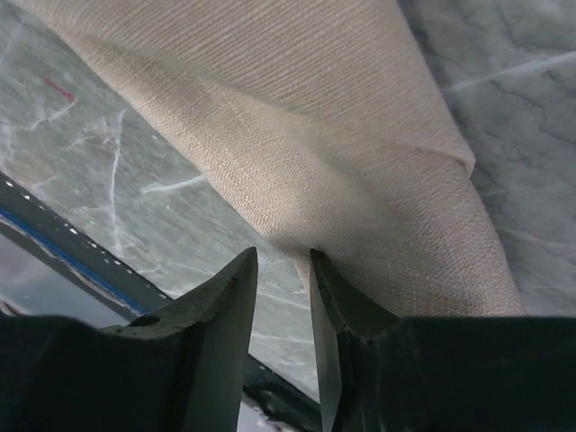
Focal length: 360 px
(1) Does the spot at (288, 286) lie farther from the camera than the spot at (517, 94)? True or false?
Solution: true
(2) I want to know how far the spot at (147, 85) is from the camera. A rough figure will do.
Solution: approx. 0.11 m
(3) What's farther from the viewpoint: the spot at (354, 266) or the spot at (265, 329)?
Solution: the spot at (265, 329)
